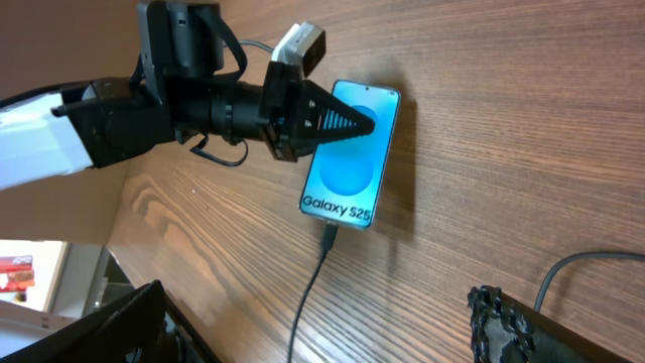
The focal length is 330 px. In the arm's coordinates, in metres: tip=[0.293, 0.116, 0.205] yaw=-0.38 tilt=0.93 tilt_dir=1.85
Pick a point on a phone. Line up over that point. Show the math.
Phone: at (339, 198)
Where the gripper would land: (495, 279)
Error right in the picture ≈ -0.120 m
Error up in the picture ≈ 0.074 m
Picture right, in the arm's axes = (cos(yaw), sin(yaw)) = (cos(-0.38), sin(-0.38)) = (0.929, -0.371)
Picture up, in the arm's axes = (-sin(yaw), cos(yaw)) = (0.371, 0.929)
Move = error right × picture right + error up × picture up = -0.120 × (0.929, -0.371) + 0.074 × (0.371, 0.929) = (-0.084, 0.113) m
Target = tip + move = (0.293, 0.116) + (-0.084, 0.113) = (0.209, 0.229) m
Length of the move = √((-0.084)² + 0.113²) = 0.141 m
Lined up before moving (within 0.02 m)? 0.141 ≥ 0.02, so no
